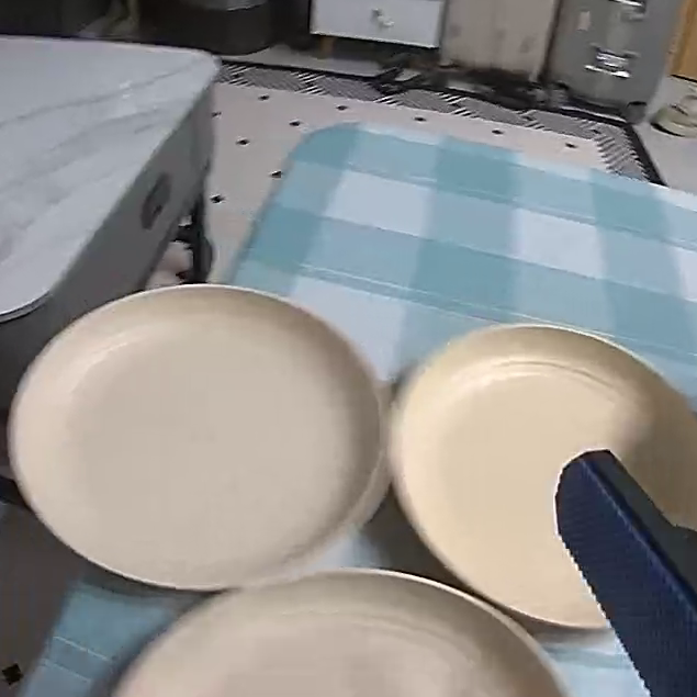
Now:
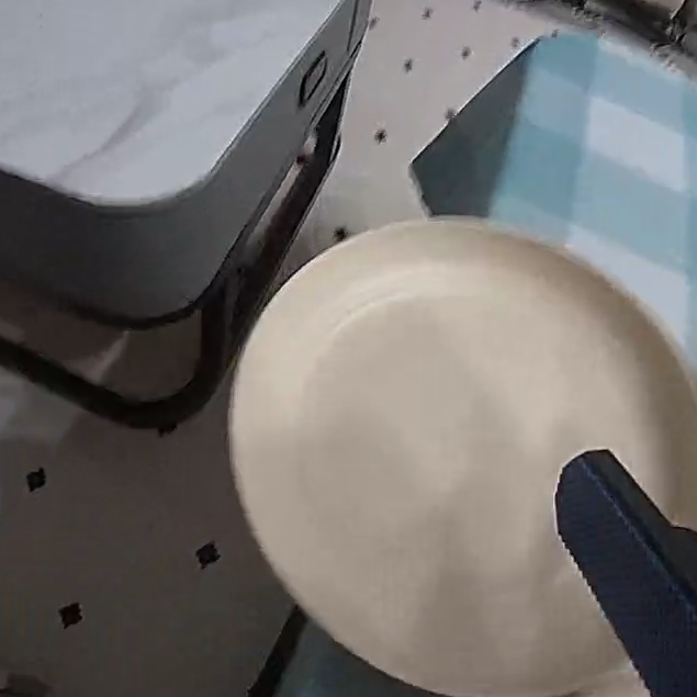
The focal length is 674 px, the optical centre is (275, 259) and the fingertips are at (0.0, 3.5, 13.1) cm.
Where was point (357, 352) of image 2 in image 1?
[96, 391]
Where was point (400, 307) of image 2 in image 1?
[126, 354]
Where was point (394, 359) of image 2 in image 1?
[134, 392]
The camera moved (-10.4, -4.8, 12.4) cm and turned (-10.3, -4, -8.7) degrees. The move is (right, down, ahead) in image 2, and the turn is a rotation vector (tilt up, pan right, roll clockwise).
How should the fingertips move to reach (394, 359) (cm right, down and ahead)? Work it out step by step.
Match in image 1: (134, 392)
Lens distortion: small
With the camera's turn undone = (134, 392) rotated by (10.3, 4, 8.7) degrees = (175, 250)
Shift in x = 175 − 394 = -219 px
Pixels from centre = 175 − 275 = -100 px
Depth = (focal length × move right − pixels from centre × move ahead) / shift = (674 × (-10.4) − (-100) × 12.4) / (-219) = (-7009.6 − (-1240)) / (-219) = -5769.6 / (-219) = 26.3 cm
Right of the camera ≈ 4.8 cm
Down from the camera ≈ 4.0 cm
From the fingertips = (right, down, depth) − fingertips = (4.8, 4.0, 26.3) − (0.0, 3.5, 13.1) = (4.8, 0.5, 13.2) cm
Between the fingers? no
